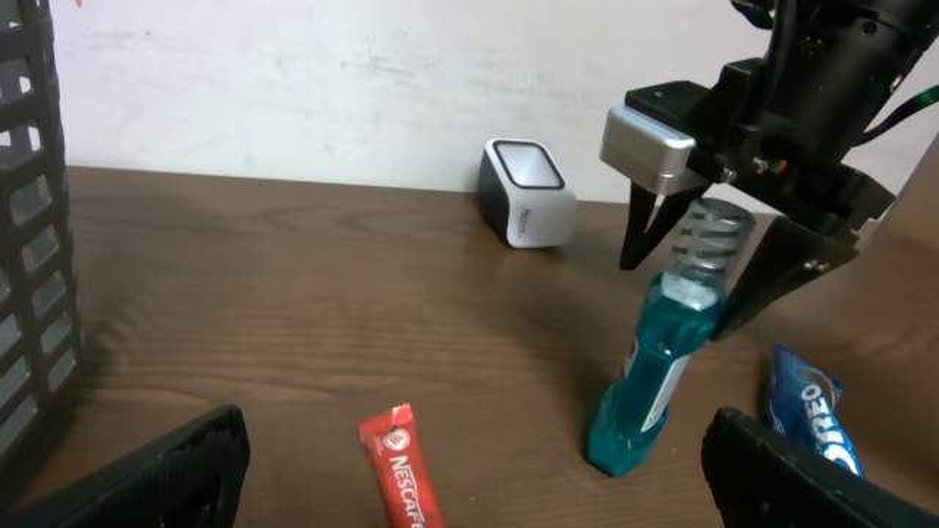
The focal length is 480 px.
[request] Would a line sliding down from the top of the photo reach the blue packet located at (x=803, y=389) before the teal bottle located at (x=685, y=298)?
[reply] no
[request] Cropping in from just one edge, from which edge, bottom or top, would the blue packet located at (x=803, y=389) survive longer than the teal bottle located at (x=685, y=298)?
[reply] top
